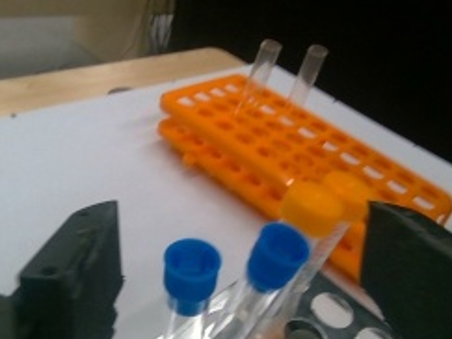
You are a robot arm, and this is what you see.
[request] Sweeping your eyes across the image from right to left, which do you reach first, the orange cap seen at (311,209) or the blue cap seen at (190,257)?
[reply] the orange cap
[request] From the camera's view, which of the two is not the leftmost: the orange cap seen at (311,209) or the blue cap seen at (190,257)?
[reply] the orange cap
